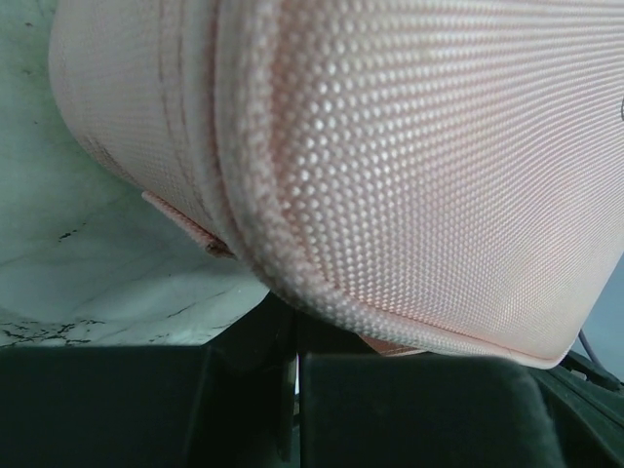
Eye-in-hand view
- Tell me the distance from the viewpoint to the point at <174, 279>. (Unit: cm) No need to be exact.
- ~15 cm
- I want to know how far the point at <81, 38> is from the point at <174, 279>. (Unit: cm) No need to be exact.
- ~9 cm
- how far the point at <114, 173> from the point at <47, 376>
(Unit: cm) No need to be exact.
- ~9 cm
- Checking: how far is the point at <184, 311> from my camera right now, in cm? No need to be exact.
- ~16 cm
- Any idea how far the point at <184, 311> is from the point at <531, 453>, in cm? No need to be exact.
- ~15 cm
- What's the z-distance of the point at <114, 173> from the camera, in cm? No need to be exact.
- ~11 cm
